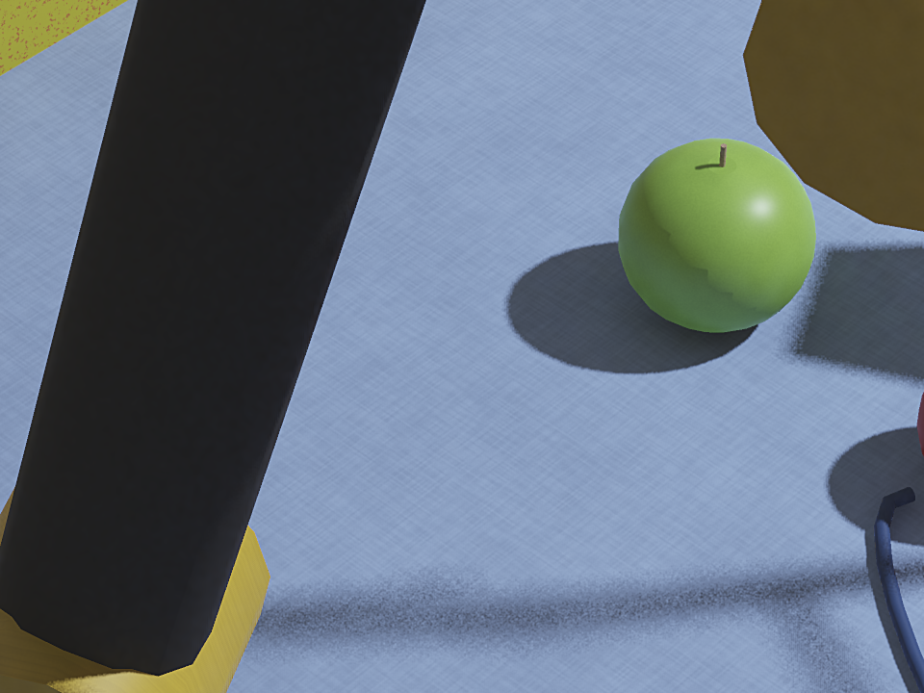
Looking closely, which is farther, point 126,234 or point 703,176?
point 703,176

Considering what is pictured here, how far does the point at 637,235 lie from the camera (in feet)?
4.126

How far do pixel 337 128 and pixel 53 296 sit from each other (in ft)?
1.892

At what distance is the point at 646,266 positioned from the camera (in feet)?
4.123

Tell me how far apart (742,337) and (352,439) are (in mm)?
170

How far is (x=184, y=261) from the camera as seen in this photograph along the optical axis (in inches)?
30.55

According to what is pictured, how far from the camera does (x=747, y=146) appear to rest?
1.270 m

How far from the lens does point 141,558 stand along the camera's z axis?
859 mm

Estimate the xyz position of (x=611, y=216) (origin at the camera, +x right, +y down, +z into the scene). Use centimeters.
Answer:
(6.4, -5.6, 134.5)

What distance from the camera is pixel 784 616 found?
117.7cm

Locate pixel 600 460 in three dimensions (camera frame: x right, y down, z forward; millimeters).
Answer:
(54, 45, 1237)

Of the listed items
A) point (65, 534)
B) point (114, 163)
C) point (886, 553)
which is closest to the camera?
point (114, 163)

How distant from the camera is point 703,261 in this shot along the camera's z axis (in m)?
1.242

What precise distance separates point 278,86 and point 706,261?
53.0 cm

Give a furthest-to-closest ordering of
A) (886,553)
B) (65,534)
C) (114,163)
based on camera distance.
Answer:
(886,553)
(65,534)
(114,163)

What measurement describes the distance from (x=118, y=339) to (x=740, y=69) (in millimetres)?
664

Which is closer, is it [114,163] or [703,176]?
[114,163]

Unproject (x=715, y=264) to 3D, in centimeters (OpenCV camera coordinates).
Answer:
(10.0, -3.3, 124.2)

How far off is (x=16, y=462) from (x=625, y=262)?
0.843 feet

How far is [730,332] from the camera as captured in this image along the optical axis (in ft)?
4.238

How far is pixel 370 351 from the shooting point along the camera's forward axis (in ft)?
4.207

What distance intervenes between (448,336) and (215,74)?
562 mm
